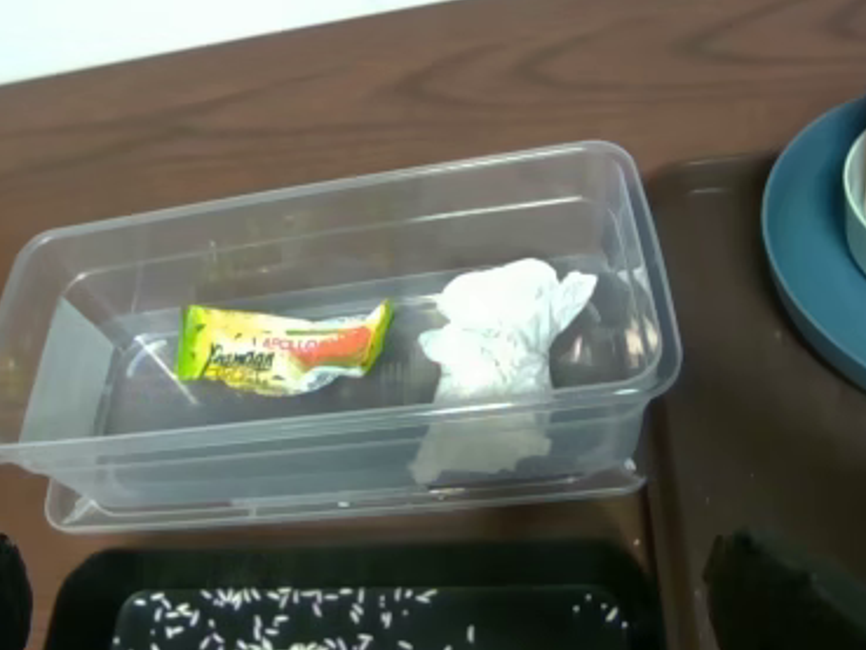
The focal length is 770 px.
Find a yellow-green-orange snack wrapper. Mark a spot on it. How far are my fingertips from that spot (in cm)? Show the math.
Where the fingertips would meet: at (353, 572), depth ≈ 9.5 cm
Yellow-green-orange snack wrapper: at (271, 355), depth ≈ 42.6 cm
Ahead = object depth − fingertip depth = 42.6 − 9.5 = 33.1 cm
Right of the fingertips ≈ -4.9 cm
Down from the fingertips ≈ -0.4 cm
Total distance = √(ahead² + right² + down²) = √(33.1² + (-4.9)² + (-0.4)²) = 33.5 cm
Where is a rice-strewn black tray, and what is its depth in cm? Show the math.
Pixel: (540, 639)
Opposite edges: (50, 633), (660, 630)
Size in the image = √((660 − 50)² + (633 − 630)²) = 610 px
Actual size ≈ 28.0 cm
Distance = focal length × actual size / size in the image = 770 × 28.0 / 610 = 35.3 cm
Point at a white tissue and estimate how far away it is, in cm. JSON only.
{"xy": [510, 308], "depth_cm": 39.4}
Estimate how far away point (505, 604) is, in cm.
34.4
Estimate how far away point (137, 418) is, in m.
0.44
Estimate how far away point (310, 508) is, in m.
0.39
